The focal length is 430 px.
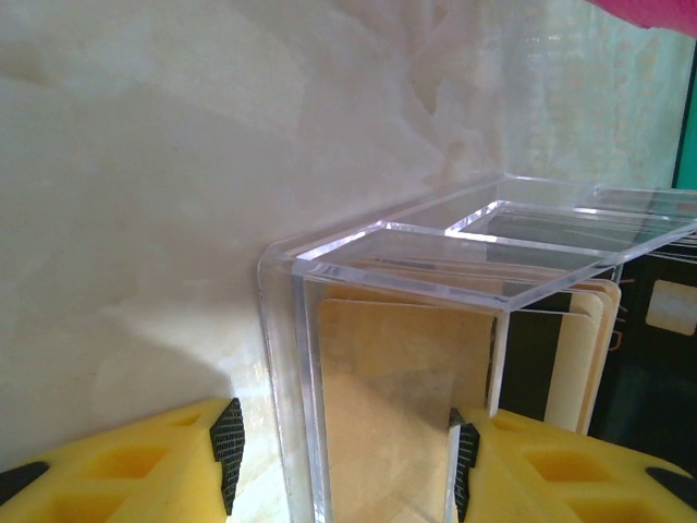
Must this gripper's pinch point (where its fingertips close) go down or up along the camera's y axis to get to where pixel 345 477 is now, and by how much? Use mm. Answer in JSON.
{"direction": "down", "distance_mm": 18}

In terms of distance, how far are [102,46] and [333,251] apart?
0.187ft

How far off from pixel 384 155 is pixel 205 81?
0.157 feet

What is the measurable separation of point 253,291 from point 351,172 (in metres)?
0.036

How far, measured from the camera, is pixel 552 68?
14.9 cm

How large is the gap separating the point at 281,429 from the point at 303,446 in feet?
0.037

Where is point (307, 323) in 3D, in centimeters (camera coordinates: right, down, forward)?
(-0.8, 1.3, 9.6)

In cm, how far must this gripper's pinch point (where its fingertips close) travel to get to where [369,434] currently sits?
0.8

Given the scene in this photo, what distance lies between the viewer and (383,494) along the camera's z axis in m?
0.103

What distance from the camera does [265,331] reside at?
0.096 meters

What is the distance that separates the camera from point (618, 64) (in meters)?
0.187

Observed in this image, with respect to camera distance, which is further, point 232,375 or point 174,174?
point 232,375

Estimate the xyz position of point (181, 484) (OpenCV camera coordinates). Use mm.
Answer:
(-24, 32, 62)

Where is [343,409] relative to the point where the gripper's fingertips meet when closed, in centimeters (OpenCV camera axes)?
(0.0, -0.1, 0.4)

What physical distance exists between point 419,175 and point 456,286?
4.5cm

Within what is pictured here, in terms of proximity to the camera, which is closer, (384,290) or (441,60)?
(384,290)

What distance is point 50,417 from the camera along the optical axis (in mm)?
71

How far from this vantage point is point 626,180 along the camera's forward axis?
238 millimetres

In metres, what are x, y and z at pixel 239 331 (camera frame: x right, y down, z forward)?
(-0.022, 0.014, 0.092)

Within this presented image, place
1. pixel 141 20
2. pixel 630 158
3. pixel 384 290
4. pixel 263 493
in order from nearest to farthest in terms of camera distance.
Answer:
1. pixel 141 20
2. pixel 384 290
3. pixel 263 493
4. pixel 630 158

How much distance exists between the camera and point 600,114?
18.9cm

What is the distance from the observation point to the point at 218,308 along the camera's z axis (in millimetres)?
87

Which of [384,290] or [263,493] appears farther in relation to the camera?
[263,493]

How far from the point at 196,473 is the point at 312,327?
0.038 m

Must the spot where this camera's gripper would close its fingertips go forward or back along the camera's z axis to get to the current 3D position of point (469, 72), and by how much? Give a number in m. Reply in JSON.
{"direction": "forward", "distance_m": 0.026}

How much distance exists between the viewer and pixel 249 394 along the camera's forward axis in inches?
3.88

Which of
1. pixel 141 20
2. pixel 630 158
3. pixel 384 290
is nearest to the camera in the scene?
pixel 141 20
